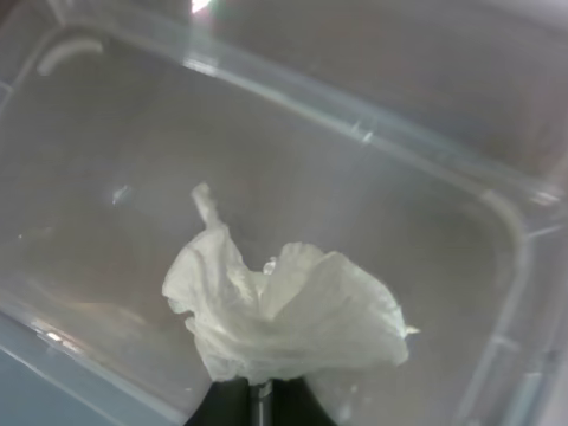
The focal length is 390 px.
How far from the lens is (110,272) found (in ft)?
0.655

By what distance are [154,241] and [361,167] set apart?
11.6 cm

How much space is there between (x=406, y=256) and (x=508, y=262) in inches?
1.90

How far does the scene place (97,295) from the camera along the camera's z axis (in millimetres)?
198

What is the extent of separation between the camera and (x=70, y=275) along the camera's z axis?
0.656ft

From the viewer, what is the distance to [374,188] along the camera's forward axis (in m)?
0.200

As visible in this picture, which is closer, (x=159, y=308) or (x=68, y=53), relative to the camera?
(x=159, y=308)

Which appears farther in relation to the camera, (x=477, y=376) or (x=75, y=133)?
(x=75, y=133)

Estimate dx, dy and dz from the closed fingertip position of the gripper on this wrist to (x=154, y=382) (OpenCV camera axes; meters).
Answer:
(-0.059, 0.051, 0.094)

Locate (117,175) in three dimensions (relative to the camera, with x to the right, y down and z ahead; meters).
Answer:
(-0.092, -0.021, 0.208)

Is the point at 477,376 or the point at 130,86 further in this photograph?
the point at 130,86

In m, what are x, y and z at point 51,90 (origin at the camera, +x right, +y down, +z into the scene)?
(-0.137, -0.072, 0.217)

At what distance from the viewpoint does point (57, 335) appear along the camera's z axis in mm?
195

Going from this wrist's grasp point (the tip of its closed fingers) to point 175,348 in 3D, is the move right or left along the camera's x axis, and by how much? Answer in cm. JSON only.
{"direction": "left", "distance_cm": 4.9}

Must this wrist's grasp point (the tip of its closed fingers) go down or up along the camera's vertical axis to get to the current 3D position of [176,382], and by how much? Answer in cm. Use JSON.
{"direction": "down", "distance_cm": 5.1}

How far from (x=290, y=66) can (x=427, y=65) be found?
74mm

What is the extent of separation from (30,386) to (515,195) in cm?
26.6

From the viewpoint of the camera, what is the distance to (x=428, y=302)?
0.625 ft

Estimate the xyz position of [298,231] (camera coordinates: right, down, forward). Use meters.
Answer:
(0.007, 0.009, 0.199)

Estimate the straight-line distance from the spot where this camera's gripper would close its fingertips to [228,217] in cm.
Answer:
11.4

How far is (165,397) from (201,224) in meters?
0.088

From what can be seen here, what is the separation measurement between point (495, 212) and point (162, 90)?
0.616ft

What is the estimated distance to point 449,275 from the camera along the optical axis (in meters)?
0.192

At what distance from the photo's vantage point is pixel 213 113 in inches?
8.29

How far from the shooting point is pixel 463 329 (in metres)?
0.188
